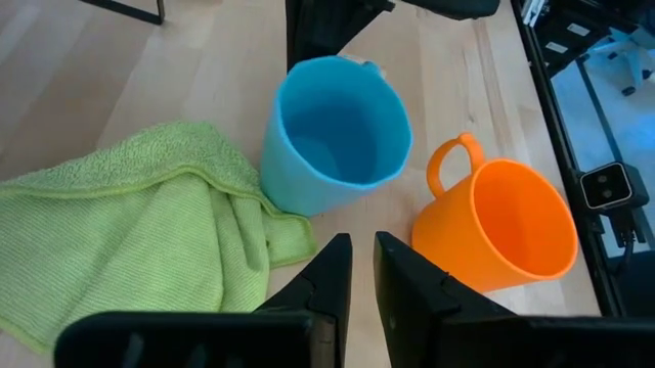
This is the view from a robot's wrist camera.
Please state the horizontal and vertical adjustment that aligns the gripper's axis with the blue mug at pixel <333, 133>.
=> left: 0.3 inches, up: 0.3 inches
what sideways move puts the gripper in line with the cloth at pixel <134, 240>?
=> left: 5.2 inches
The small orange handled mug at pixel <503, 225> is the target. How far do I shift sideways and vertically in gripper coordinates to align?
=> right: 5.2 inches, down: 2.6 inches
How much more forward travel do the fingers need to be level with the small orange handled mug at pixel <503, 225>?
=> 5.8 inches
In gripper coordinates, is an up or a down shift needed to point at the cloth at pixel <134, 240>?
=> down
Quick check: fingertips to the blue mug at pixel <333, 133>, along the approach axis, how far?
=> 6.2 inches
